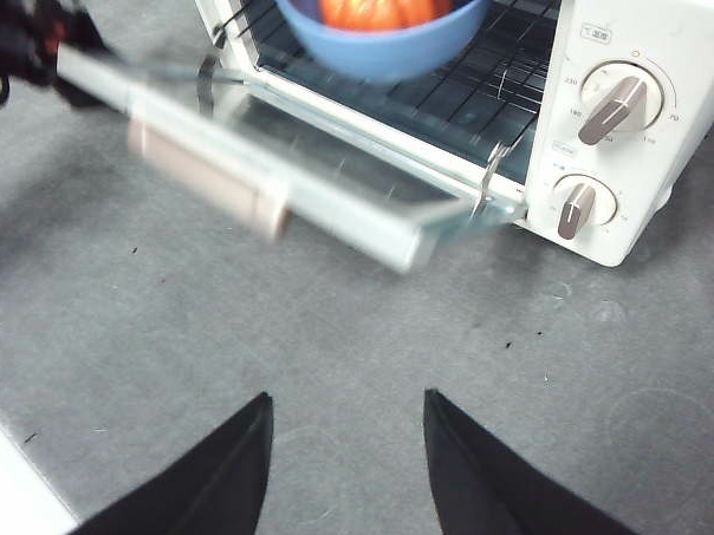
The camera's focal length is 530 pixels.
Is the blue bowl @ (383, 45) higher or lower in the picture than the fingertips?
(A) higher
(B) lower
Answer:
(A) higher
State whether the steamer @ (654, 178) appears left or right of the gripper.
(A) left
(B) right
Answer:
(B) right
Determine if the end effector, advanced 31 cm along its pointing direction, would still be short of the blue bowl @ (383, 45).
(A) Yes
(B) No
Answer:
(B) No
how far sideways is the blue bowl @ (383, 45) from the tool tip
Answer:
1.9 cm right.
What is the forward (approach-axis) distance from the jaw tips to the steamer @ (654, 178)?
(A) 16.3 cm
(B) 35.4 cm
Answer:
(A) 16.3 cm
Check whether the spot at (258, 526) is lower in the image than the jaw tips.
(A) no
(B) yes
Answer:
(B) yes
